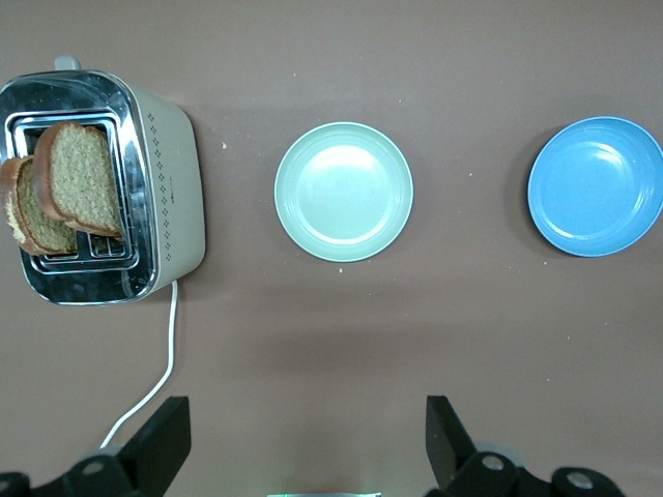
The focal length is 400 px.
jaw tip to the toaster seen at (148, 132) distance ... 38.7 centimetres
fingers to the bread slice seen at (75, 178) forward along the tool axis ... 24.0 centimetres
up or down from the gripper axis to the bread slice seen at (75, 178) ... Up
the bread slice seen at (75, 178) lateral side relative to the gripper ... Left
